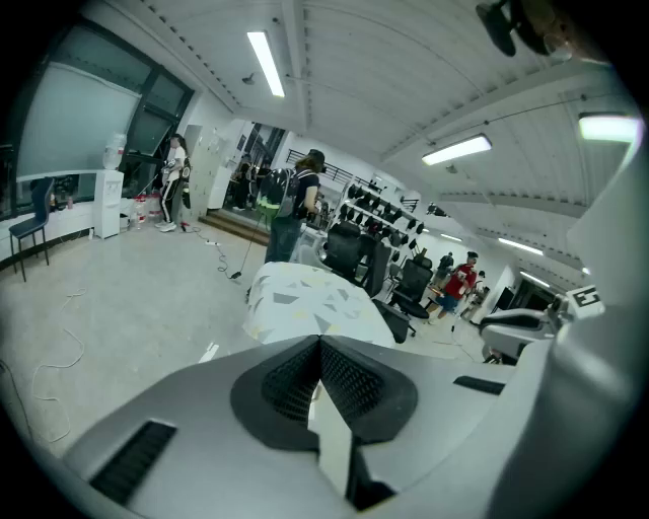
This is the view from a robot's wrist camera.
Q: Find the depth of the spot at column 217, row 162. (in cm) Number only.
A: 256.4
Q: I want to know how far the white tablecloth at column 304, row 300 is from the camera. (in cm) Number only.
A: 61.8
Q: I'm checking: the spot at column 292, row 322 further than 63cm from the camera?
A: nope
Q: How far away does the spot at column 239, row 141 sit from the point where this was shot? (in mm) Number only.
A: 3408
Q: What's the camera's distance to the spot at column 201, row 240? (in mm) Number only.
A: 2120
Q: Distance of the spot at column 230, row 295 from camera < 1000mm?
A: nope
